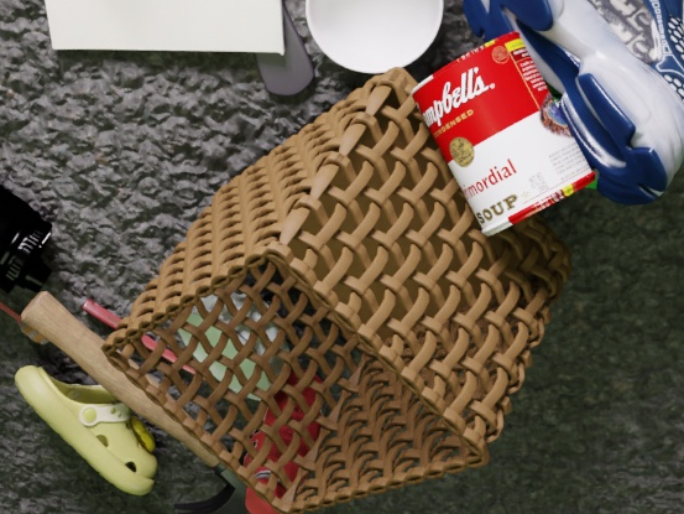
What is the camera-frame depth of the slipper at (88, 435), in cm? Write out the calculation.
Edge pixels: (25, 366), (152, 487)
Physical span parallel to the image plane ≈ 18.2 cm
Span in pixels = √((152 - 25)² + (487 - 366)²) = 175 px
Focal length ≈ 1130 px
Distance = focal length × physical span / span in pixels = 1130 × 18.2 / 175 = 117.5 cm
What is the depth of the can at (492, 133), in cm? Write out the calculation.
Edge pixels: (460, 56), (542, 210)
Physical span parallel to the image plane ≈ 12.4 cm
Span in pixels = √((542 - 460)² + (210 - 56)²) = 174 px
Distance = focal length × physical span / span in pixels = 1130 × 12.4 / 174 = 80.5 cm
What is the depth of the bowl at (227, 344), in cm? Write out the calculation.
Edge pixels: (191, 310), (270, 387)
Physical span parallel to the image plane ≈ 10.4 cm
Span in pixels = √((270 - 191)² + (387 - 310)²) = 110 px
Distance = focal length × physical span / span in pixels = 1130 × 10.4 / 110 = 106.8 cm
